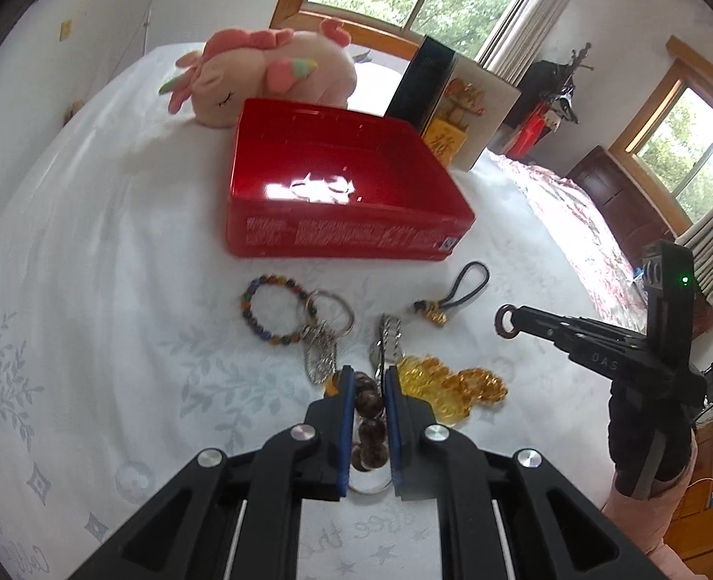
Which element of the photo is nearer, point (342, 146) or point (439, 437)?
point (439, 437)

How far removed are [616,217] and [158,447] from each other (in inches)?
112.68

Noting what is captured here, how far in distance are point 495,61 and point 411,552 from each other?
244.5cm

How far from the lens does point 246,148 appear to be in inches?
14.24

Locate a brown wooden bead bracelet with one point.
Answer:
(370, 406)

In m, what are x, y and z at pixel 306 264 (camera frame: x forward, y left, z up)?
(0.281, 0.047, 0.024)

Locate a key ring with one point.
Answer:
[337, 307]

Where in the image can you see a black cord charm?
(466, 288)

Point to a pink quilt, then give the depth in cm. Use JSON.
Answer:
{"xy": [579, 226], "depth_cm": 164.2}

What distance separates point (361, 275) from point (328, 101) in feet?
1.087

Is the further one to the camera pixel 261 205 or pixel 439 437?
pixel 261 205

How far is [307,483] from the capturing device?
61 mm

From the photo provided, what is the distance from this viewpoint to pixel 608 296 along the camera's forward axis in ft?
4.138

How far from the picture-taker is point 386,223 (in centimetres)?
27.3

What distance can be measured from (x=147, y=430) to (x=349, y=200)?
1.051ft

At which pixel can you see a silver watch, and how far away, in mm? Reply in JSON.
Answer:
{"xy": [390, 337], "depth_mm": 257}

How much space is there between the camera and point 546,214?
150.3cm

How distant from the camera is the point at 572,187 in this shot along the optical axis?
6.262ft

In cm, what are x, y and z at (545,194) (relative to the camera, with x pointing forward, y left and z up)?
(172.5, -129.7, 68.3)

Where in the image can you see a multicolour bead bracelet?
[269,280]

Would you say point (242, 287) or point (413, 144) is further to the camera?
point (413, 144)

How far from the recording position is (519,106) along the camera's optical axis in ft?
6.051

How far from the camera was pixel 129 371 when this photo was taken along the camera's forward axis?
0.172 meters
